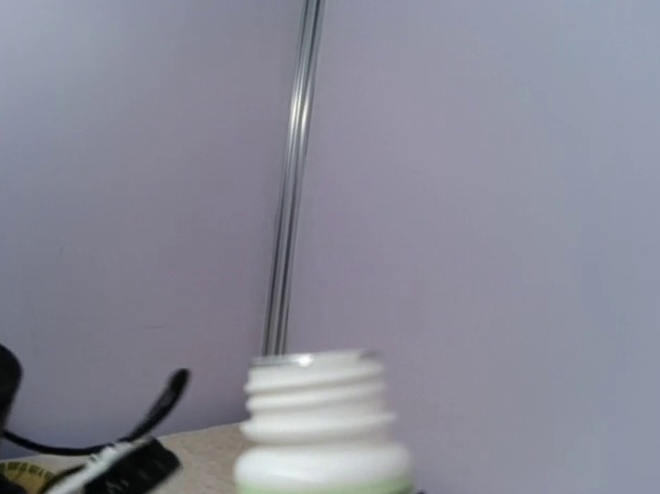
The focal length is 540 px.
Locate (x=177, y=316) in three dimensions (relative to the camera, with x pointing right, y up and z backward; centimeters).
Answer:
(-26.1, -12.0, -90.2)

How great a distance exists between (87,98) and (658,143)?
0.77m

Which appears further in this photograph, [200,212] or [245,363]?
[245,363]

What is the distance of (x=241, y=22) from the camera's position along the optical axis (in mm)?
906

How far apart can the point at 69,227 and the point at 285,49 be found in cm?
51.3

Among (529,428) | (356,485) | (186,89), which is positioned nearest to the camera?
(356,485)

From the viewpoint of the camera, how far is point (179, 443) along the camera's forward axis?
2.739ft

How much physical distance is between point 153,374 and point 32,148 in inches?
16.52

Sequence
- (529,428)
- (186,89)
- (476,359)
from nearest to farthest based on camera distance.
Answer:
(529,428)
(476,359)
(186,89)

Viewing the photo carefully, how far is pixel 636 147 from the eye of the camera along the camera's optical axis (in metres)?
0.58

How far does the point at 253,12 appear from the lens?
92.1cm

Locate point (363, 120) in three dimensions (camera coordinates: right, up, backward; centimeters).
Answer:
(5.8, 21.6, -90.4)

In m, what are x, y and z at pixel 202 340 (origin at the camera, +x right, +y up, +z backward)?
(-0.227, -0.167, -0.945)

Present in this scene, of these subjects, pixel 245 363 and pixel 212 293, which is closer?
pixel 212 293

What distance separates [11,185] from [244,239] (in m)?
0.42

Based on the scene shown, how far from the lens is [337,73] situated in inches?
37.73

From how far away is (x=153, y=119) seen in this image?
2.705 ft

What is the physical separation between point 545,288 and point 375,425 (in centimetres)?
63.6

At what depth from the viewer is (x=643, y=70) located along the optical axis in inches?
22.38

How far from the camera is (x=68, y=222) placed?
2.475 feet

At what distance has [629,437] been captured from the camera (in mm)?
563

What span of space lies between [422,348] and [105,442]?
541 millimetres

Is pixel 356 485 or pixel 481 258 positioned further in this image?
pixel 481 258
